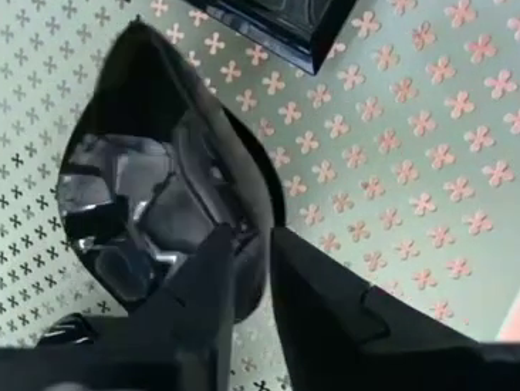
Does the right half of the photo contain more or less of the wavy-rimmed mini plate @ 139,191 than the left half?
=> less
Suppose the wavy-rimmed mini plate @ 139,191 gets nudged to the left in the picture; would it end up more centred?
=> no
